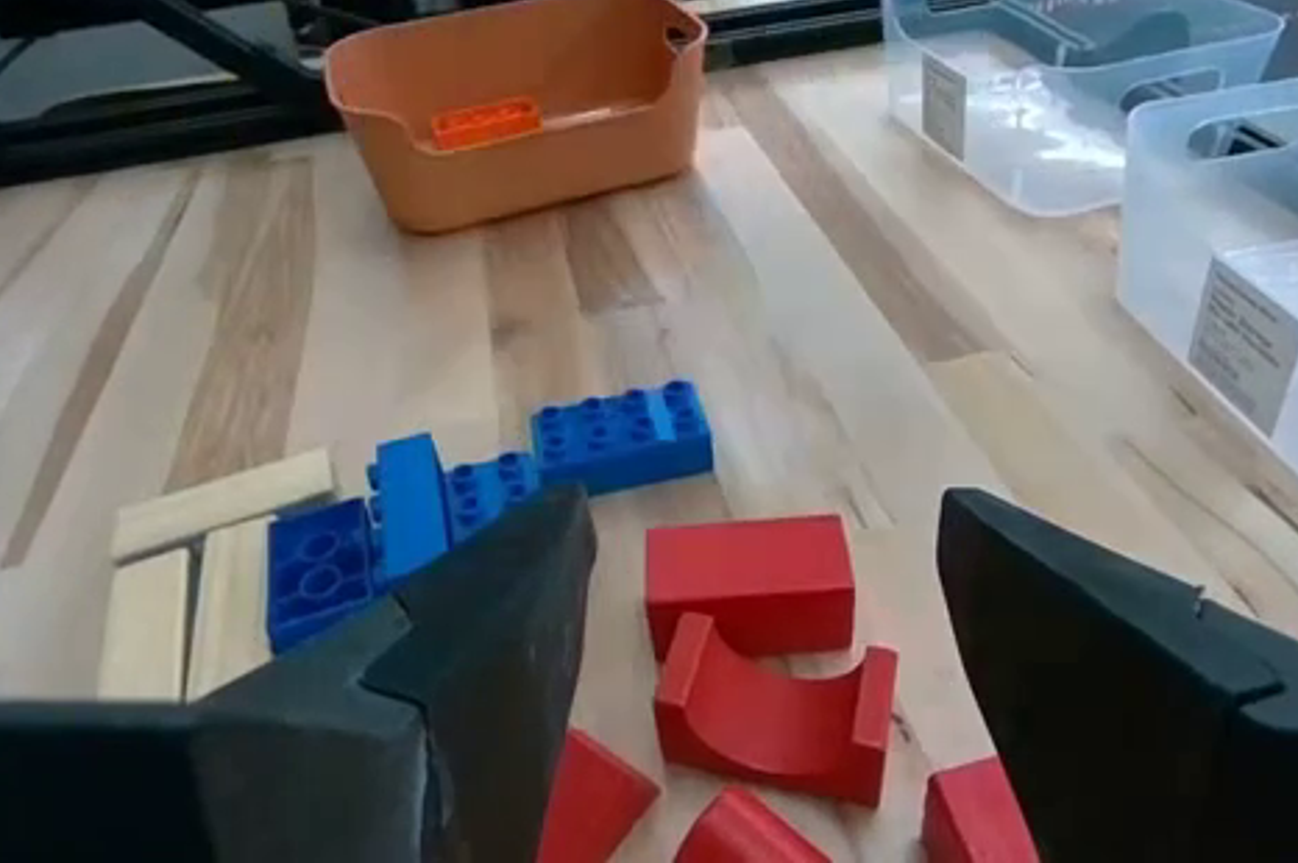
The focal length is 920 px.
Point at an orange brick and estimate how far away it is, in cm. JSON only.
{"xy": [486, 118], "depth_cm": 56.9}
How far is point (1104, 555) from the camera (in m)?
0.087
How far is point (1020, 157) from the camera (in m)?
0.459
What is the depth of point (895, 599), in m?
0.288
